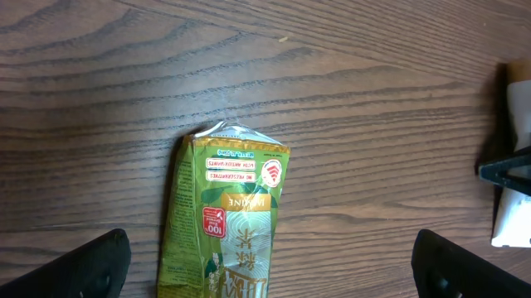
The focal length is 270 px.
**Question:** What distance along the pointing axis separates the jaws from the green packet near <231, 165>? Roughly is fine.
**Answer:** ~0.04 metres

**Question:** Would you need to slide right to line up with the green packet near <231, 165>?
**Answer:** no

